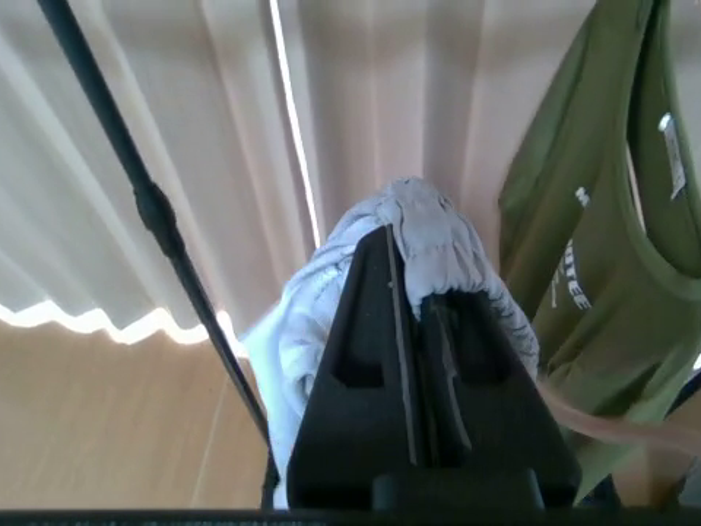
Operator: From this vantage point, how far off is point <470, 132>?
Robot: Roughly 636 mm.
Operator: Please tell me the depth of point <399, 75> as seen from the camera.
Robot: Somewhere near 562 mm.
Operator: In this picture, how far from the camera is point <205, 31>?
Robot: Estimated at 551 mm.
